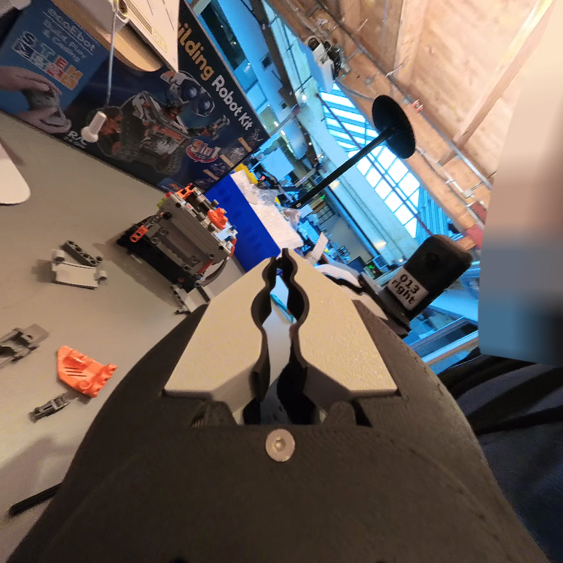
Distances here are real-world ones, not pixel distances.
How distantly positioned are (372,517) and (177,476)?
36 mm

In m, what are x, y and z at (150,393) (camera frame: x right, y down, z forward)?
(-0.035, 0.030, 0.063)

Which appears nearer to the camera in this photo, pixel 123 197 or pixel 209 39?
pixel 209 39

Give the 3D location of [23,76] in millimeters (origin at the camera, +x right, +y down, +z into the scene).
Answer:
(-264, -210, 242)

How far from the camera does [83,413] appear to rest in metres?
0.16

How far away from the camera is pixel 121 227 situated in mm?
302

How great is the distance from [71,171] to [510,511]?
1.384 feet

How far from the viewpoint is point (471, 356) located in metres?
0.34

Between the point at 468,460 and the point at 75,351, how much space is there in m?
0.23

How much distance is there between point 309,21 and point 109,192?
19.107 ft

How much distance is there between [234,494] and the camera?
43 mm

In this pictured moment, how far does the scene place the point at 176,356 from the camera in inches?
2.87

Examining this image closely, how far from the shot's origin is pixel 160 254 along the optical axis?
0.30 metres

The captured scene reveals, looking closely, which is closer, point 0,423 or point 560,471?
point 0,423

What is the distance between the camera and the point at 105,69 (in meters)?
0.27

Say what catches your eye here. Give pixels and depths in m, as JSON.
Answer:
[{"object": "kit box", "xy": [121, 106], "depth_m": 0.305}, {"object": "black pin", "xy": [30, 500], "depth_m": 0.123}]

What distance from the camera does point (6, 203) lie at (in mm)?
200

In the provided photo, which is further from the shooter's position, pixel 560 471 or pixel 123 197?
pixel 123 197
